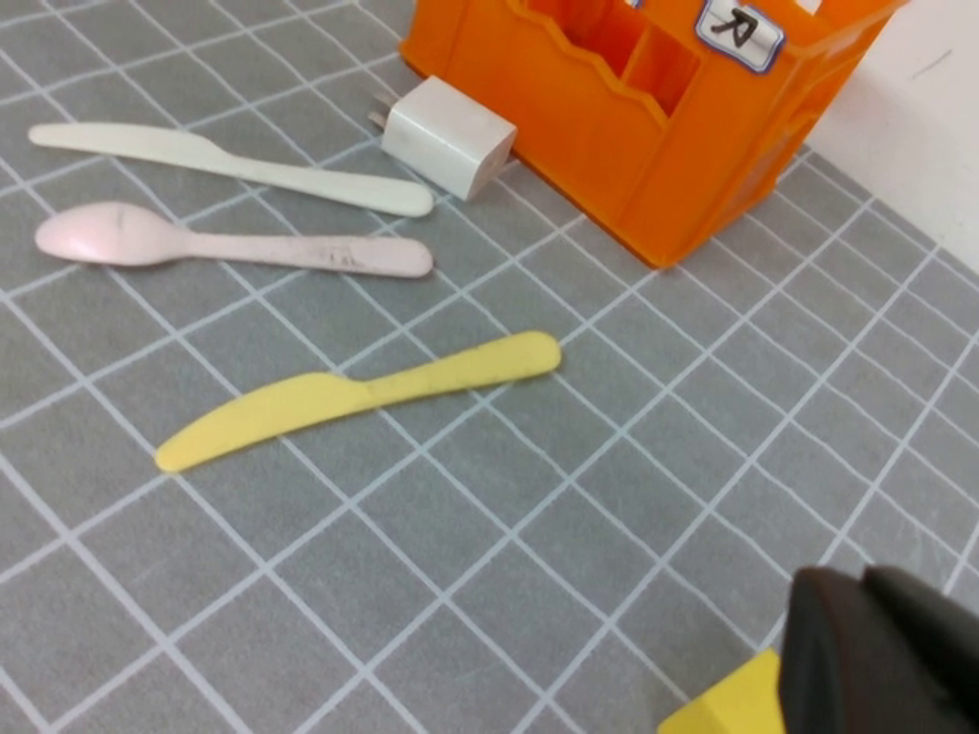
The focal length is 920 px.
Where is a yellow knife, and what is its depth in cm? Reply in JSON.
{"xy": [300, 401], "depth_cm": 36.2}
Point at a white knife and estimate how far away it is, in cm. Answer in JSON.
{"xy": [130, 141], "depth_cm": 42.2}
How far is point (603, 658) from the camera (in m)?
0.337
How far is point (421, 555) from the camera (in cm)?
34.1
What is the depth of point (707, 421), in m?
0.428
